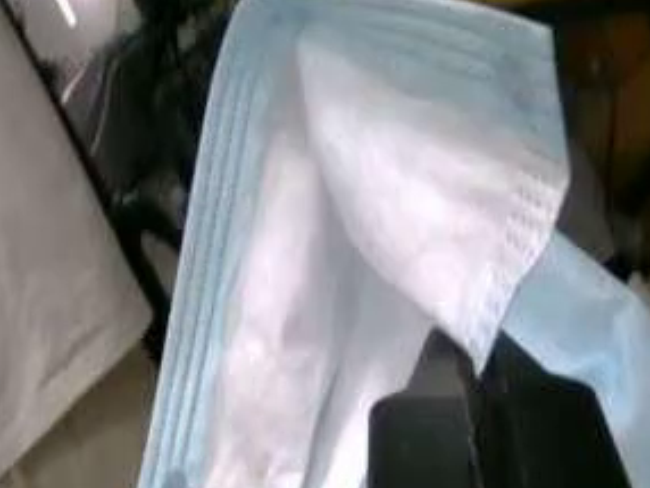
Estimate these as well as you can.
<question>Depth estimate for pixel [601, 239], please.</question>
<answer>Depth: 65.4 inches.</answer>
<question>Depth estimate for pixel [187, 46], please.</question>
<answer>Depth: 133.0 inches.</answer>
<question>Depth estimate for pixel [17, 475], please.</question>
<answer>Depth: 30.9 inches.</answer>
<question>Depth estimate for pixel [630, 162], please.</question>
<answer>Depth: 86.2 inches.</answer>
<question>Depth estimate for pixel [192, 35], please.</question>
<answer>Depth: 133.4 inches.</answer>
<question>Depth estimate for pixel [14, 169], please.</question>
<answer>Depth: 30.3 inches.</answer>
